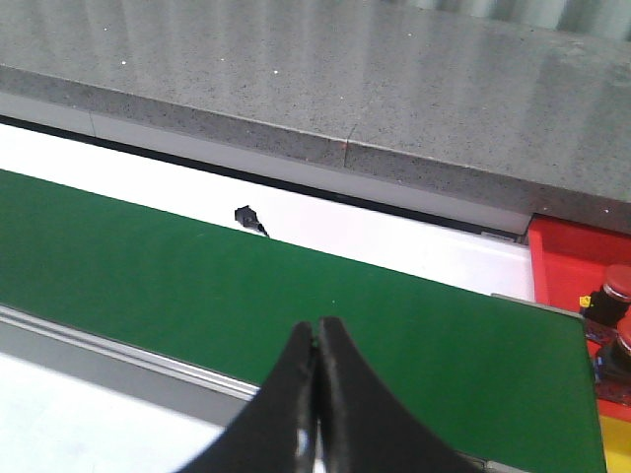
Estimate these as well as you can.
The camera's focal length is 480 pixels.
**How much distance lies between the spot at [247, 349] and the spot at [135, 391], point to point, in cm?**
10.9 centimeters

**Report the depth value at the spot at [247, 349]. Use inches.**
14.0 inches

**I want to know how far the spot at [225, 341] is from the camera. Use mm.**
360 millimeters

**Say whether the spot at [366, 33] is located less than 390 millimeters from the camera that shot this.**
nope

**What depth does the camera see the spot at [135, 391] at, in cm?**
39.1 centimeters

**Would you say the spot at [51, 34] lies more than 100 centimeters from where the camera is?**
nope

